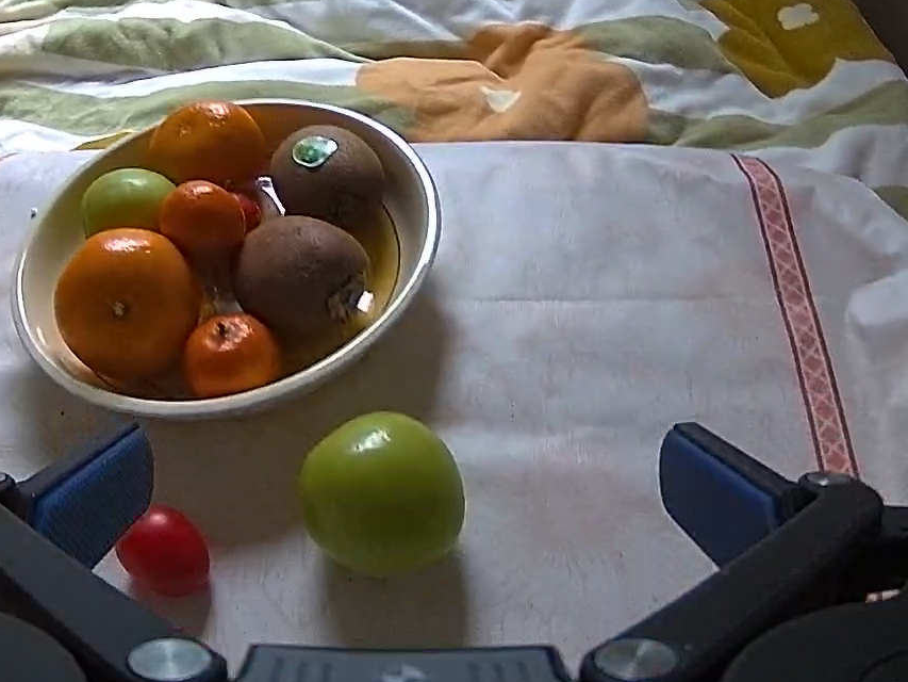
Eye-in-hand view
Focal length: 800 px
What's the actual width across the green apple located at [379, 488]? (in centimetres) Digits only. 5.4
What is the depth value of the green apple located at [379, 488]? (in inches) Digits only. 9.6
